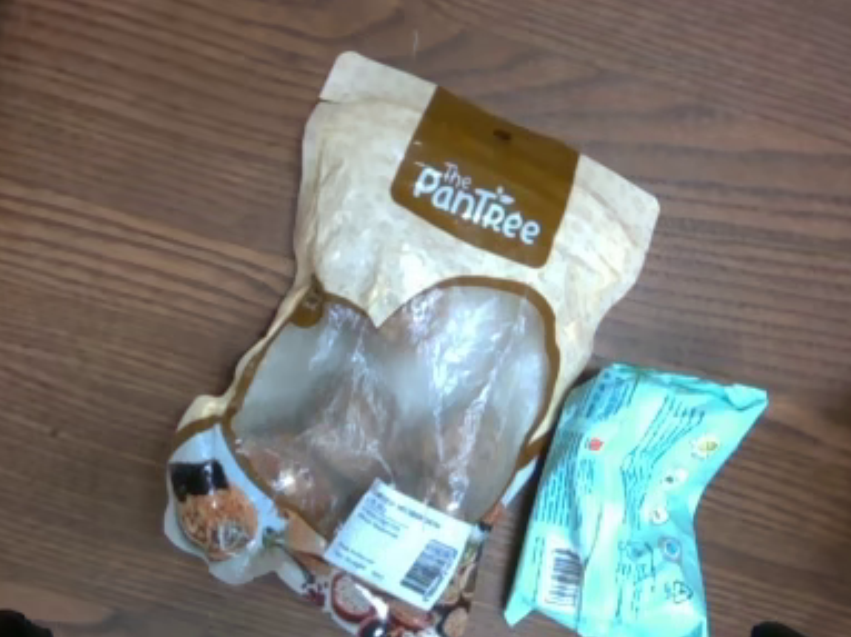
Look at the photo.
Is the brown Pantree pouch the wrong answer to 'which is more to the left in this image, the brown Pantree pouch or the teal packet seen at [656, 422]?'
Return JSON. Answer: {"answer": "no"}
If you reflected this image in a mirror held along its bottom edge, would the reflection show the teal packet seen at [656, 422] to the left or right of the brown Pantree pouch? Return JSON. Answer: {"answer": "right"}
